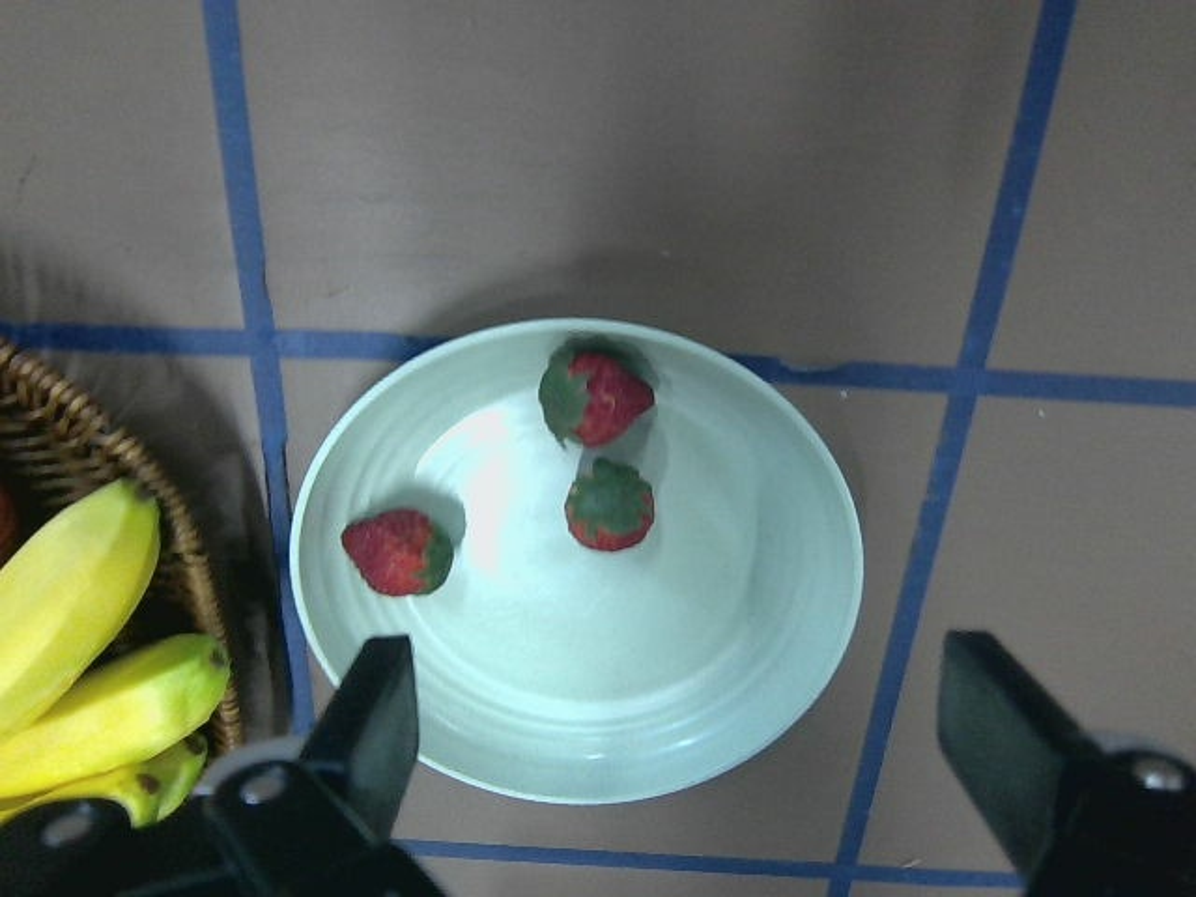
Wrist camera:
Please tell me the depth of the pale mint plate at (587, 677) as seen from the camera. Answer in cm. 34.1 centimeters
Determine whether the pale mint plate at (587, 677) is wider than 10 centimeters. Yes
